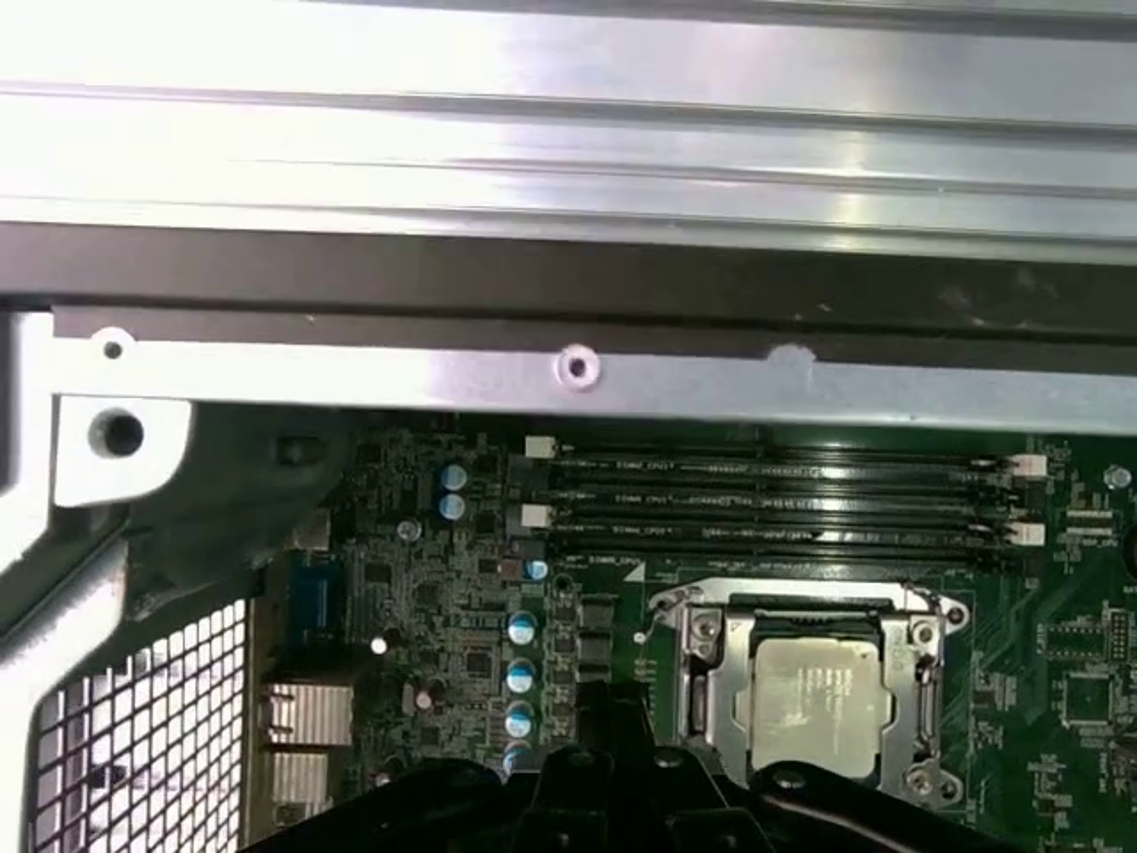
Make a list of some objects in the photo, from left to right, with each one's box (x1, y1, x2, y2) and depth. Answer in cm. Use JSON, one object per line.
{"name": "metal mesh grille", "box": [28, 602, 247, 853], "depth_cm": 14.1}
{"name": "green motherboard", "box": [322, 414, 1137, 853], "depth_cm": 22.6}
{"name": "blue capacitor", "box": [439, 492, 465, 522], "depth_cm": 21.8}
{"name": "blue capacitor", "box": [439, 464, 469, 492], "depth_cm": 21.8}
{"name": "blue capacitor", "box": [505, 659, 537, 695], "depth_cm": 21.6}
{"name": "blue capacitor", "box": [505, 702, 535, 739], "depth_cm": 21.7}
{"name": "blue capacitor", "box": [506, 611, 538, 647], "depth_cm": 21.7}
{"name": "black ram slot", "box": [529, 485, 1009, 524], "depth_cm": 22.4}
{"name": "black ram slot", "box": [549, 458, 1006, 492], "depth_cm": 22.0}
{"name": "black ram slot", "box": [551, 540, 1018, 578], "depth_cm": 22.5}
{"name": "black ram slot", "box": [553, 519, 1006, 549], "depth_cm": 22.5}
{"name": "black ram slot", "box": [554, 506, 1007, 540], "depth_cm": 22.5}
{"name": "metal cpu socket bracket", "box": [650, 578, 970, 809], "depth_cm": 21.8}

